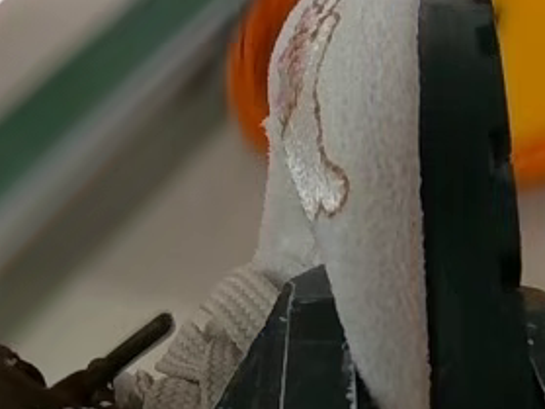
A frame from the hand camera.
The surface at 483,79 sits 8 centimetres from the camera.
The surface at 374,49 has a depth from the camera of 8 centimetres.
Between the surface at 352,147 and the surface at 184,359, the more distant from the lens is the surface at 184,359.
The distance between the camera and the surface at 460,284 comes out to 7 centimetres.
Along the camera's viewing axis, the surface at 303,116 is 8 centimetres out.
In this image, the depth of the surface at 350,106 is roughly 8 centimetres.
